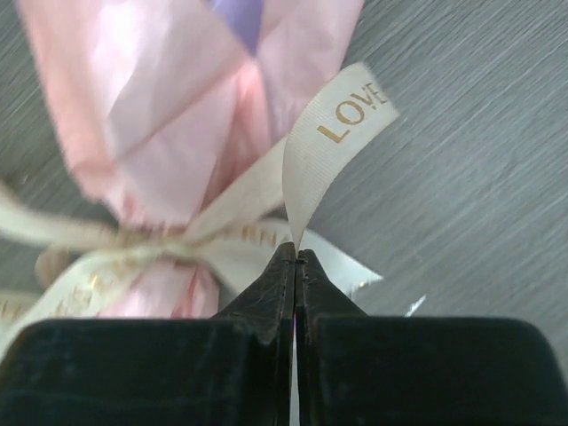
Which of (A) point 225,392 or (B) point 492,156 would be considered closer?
(A) point 225,392

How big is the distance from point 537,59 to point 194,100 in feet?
0.601

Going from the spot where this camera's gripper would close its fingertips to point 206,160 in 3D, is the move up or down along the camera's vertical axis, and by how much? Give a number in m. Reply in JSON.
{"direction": "up", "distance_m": 0.041}

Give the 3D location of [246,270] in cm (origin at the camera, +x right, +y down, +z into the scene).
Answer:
(-1.7, 2.6, 17.8)

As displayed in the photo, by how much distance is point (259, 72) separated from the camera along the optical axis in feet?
0.624

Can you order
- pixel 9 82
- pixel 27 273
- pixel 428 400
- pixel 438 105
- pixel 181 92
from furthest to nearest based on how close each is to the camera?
pixel 27 273
pixel 9 82
pixel 438 105
pixel 181 92
pixel 428 400

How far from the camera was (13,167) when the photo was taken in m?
0.250

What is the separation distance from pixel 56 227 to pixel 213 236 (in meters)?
0.072

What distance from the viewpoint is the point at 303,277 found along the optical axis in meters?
0.110

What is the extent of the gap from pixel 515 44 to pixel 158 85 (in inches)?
7.34

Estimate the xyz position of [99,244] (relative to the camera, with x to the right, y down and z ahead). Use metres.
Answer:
(-0.088, 0.015, 0.187)

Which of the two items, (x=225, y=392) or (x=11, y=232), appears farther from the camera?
(x=11, y=232)

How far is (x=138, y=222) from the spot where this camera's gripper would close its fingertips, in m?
0.080

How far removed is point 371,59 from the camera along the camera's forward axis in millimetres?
212

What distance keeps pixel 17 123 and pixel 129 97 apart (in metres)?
0.144

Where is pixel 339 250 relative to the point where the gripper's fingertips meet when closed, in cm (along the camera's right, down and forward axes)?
(2.9, 0.5, 8.2)

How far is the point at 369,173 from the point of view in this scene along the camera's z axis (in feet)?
0.729

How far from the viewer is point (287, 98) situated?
20.1 cm

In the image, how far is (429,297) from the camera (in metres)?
0.229

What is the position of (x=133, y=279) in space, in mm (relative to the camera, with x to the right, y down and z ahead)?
(-71, 31, 185)

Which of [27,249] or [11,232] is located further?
[27,249]

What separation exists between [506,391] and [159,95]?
153 mm

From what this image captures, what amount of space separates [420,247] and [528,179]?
0.072 metres

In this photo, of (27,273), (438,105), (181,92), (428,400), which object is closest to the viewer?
(428,400)

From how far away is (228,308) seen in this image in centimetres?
8.9

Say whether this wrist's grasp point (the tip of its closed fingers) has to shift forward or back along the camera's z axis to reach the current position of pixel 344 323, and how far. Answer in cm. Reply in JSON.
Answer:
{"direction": "back", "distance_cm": 11.5}

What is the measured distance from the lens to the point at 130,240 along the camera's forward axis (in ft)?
0.623
